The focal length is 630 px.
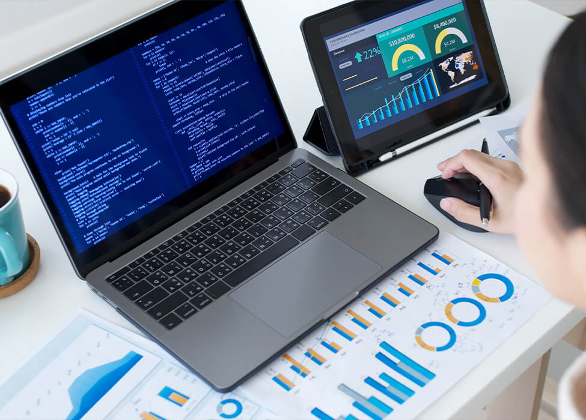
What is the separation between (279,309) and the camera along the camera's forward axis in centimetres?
76

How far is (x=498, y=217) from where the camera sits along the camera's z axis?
849 mm

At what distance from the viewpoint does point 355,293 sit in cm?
77

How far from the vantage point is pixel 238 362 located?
0.71 metres

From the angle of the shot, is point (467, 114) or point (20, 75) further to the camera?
point (467, 114)

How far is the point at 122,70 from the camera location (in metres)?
0.82

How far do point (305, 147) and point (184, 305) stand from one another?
38cm

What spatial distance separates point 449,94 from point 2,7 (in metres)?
0.69

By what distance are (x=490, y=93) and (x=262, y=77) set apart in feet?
1.27

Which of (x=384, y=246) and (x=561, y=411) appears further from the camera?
(x=384, y=246)

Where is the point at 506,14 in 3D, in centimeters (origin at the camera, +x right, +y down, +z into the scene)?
(44, -40, 130)

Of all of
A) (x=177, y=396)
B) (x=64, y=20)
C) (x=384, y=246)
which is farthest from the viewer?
(x=64, y=20)

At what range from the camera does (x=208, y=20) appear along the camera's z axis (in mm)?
878

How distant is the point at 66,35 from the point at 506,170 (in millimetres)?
687

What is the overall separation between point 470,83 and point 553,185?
56 cm

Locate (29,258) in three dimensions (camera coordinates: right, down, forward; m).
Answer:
(-0.36, 0.07, 0.86)

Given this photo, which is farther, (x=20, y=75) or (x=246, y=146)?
(x=246, y=146)

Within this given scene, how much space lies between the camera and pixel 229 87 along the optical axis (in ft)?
2.98

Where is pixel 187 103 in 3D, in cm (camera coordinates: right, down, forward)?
(-15, -15, 88)

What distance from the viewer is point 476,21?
1.03 m

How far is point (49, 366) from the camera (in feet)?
2.45

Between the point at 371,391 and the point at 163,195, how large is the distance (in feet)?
1.27

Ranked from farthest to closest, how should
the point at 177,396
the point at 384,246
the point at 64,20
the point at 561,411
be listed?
the point at 64,20 → the point at 384,246 → the point at 177,396 → the point at 561,411
